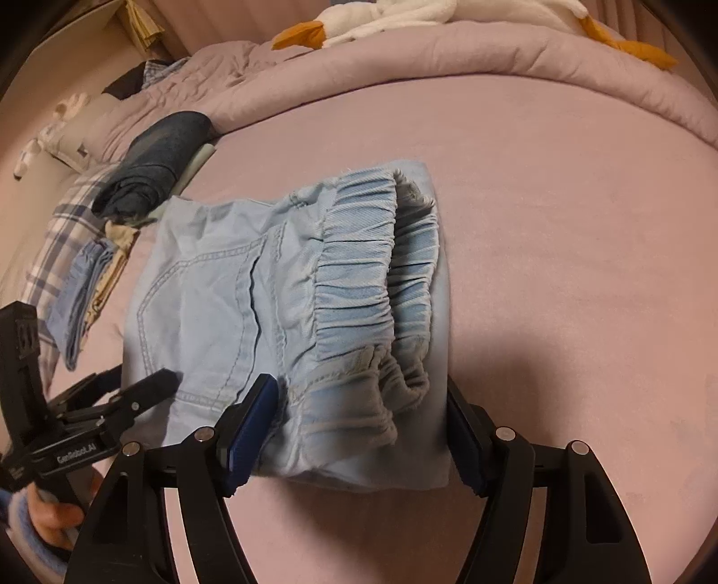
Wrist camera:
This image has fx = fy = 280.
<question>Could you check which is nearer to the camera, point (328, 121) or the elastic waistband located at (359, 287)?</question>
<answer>elastic waistband located at (359, 287)</answer>
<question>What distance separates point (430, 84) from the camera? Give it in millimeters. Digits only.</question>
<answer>267</answer>
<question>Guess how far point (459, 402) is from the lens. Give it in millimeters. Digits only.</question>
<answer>91</answer>
